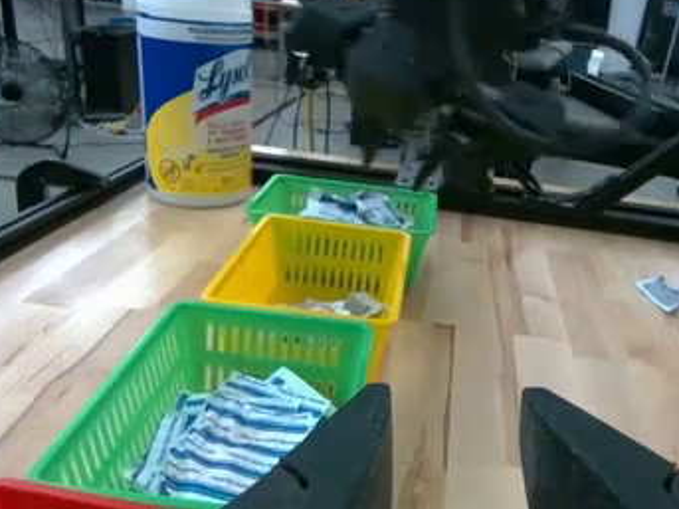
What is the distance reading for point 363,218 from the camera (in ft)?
1.86

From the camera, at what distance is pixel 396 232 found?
19.37 inches

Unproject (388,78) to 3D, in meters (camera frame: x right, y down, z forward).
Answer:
(0.029, -0.098, 0.367)

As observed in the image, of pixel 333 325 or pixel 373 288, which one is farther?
pixel 373 288

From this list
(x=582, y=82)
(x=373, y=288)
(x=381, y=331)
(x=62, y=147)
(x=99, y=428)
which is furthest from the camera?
(x=62, y=147)

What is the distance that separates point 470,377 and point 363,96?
19.8cm

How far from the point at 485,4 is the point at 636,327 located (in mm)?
302

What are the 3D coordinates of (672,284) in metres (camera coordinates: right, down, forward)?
(0.321, 0.028, 0.588)

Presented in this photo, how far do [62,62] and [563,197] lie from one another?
3216 millimetres

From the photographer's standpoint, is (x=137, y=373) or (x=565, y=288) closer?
(x=137, y=373)

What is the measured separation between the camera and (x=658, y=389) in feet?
1.41

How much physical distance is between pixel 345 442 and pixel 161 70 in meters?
0.62

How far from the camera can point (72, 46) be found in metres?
3.43

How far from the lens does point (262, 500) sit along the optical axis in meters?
0.07

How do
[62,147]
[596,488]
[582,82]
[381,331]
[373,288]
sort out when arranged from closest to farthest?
[596,488], [381,331], [373,288], [582,82], [62,147]

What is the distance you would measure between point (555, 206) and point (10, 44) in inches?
126.69

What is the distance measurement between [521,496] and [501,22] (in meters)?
0.26

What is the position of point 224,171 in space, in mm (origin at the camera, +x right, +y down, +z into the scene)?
(-117, -85, 688)

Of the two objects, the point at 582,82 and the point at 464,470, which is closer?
the point at 464,470

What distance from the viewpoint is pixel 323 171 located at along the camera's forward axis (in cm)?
82.7

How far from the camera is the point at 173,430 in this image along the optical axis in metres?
0.32

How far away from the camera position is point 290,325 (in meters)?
0.37

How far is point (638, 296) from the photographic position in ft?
1.84
